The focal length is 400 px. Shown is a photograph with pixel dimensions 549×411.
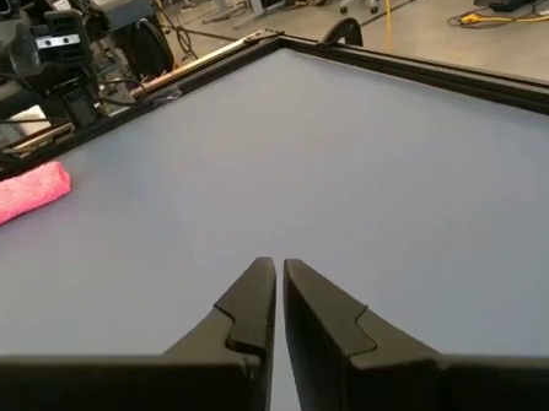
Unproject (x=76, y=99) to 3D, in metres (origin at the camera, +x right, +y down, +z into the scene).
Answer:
(-0.321, -0.172, 0.615)

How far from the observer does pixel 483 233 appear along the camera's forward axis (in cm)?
27.0

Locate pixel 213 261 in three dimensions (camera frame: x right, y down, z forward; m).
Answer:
(-0.050, 0.046, 0.318)

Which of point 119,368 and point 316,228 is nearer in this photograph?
point 119,368

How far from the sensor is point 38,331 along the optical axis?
0.992ft

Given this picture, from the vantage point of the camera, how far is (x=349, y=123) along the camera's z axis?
44.5 cm

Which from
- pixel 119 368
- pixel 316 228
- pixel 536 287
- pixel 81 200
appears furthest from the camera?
pixel 81 200

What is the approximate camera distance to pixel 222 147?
480mm

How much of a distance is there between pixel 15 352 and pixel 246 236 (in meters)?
0.204

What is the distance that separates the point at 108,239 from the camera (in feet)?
1.260

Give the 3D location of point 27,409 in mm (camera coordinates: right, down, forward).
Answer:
(-22, 18, 32)

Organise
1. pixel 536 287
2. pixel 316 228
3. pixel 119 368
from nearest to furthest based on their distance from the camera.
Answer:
pixel 119 368 → pixel 536 287 → pixel 316 228

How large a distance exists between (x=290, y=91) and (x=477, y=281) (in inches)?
15.46

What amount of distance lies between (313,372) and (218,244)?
266 millimetres

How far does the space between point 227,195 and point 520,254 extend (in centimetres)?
24.2

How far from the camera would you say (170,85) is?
680mm

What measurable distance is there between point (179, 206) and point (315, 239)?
0.159m

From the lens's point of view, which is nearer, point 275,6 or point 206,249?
point 206,249

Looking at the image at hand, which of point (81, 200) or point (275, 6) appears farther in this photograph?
point (275, 6)

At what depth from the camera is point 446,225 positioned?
0.935ft

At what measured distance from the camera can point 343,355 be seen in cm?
6.0

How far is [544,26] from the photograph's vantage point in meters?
2.057

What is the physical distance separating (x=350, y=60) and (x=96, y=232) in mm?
415
